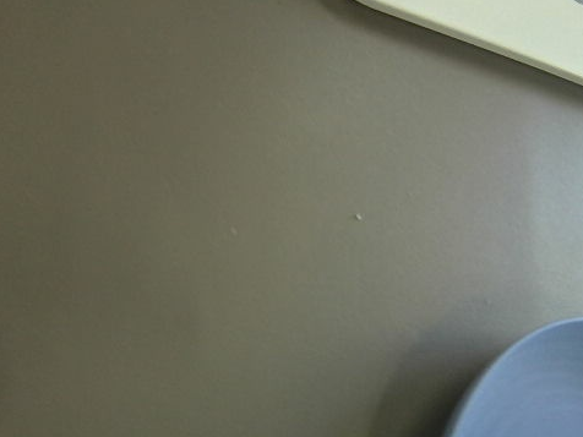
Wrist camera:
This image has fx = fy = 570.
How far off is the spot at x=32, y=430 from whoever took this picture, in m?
Around 0.213 m.
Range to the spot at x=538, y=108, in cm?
Around 35.5 cm.
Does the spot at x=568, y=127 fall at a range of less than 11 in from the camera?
Nope.
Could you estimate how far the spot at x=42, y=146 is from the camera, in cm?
Around 23.8 cm.
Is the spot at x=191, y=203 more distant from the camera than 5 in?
Yep.
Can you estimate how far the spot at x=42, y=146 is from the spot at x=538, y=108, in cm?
Around 28.6 cm.
